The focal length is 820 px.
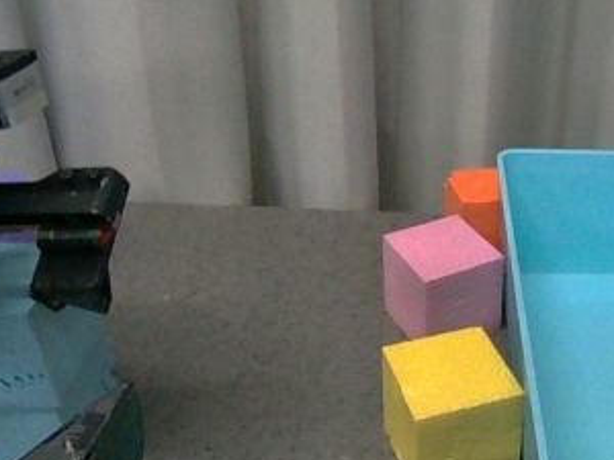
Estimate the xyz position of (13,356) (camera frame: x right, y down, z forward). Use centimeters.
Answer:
(-14.0, 6.1, 40.8)

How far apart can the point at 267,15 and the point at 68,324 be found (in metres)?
0.325

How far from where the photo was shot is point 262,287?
0.613 m

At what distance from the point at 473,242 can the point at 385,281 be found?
69 millimetres

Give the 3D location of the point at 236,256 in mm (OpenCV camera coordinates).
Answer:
(-54, 21, 652)

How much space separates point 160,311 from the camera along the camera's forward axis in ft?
1.955

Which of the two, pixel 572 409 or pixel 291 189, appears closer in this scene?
pixel 572 409

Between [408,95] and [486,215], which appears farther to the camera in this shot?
[408,95]

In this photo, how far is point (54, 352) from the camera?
0.417 meters

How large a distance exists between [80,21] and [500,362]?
1.480 feet

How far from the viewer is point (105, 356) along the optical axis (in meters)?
0.481

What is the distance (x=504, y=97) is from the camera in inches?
26.18

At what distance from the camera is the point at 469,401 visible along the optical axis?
40.5 centimetres

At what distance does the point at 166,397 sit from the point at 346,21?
310 millimetres

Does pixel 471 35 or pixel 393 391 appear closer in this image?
pixel 393 391

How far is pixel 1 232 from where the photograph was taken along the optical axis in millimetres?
372

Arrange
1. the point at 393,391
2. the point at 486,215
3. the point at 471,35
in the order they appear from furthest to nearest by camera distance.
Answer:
1. the point at 471,35
2. the point at 486,215
3. the point at 393,391

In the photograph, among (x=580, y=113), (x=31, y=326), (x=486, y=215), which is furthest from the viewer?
(x=580, y=113)

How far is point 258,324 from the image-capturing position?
1.889ft

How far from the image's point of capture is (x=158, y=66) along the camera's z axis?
0.657m

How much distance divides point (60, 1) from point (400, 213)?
0.327m

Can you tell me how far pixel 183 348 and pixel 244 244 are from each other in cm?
13.3

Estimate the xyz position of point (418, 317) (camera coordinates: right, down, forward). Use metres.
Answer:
(0.073, 0.057, 0.525)
